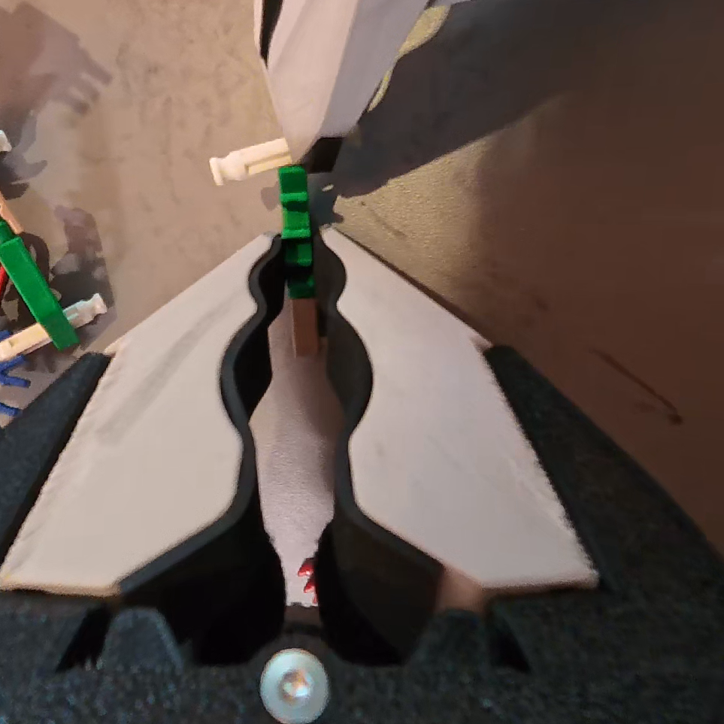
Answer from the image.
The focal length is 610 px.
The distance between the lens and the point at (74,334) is 15.9 centimeters.
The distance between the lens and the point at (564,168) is 13.6 centimeters.
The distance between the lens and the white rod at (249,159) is 12.7 centimeters.
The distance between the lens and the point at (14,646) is 5.8 centimeters.
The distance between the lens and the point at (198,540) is 6.8 centimeters.
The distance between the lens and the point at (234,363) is 9.2 centimeters.
